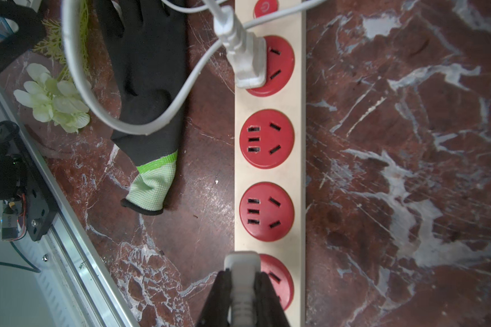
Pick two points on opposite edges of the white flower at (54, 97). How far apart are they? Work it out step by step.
Real size ~ 6.0 cm
Edges: (43, 122), (64, 79)
Size in the image = sqrt((64 - 43)**2 + (122 - 79)**2) = 48 px
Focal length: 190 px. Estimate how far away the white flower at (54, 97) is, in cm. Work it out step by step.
Depth = focal length * real size / size in the image = 190 * 6.0 / 48 = 23.8 cm
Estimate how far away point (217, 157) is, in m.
0.173
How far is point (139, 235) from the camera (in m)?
0.212
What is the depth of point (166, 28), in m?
0.179
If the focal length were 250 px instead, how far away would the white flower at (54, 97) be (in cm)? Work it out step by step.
Depth = focal length * real size / size in the image = 250 * 6.0 / 48 = 31.2 cm
